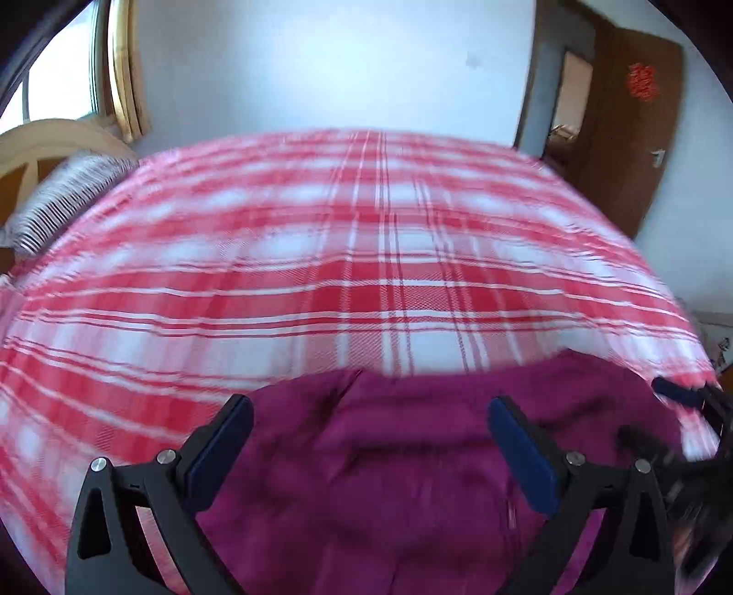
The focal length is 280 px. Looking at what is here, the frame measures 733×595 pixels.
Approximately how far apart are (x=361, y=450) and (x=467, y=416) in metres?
0.08

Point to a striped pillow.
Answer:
[68,201]

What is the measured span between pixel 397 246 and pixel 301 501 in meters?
0.29

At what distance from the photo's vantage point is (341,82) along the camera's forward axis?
1.27 meters

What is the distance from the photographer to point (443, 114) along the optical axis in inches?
57.87

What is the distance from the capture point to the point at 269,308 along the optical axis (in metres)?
0.28

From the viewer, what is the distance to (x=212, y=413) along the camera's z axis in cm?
20.1

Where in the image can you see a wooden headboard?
[51, 137]

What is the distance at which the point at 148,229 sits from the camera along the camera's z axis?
15.56 inches

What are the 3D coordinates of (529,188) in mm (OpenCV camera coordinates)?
(376, -294, 534)

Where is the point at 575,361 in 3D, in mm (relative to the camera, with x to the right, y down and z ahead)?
(204, 46, 221)

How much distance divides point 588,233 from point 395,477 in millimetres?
554

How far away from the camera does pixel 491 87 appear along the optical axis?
130.8 centimetres

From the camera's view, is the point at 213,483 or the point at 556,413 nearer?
the point at 213,483

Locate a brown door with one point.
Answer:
(642, 137)

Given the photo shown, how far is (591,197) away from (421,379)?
2588 millimetres

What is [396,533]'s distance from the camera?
140 millimetres

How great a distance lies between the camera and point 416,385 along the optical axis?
218mm

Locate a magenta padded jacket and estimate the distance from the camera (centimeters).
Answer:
(412, 457), 17.5 centimeters

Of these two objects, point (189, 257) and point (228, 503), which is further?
point (189, 257)

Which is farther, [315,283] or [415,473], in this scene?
[315,283]
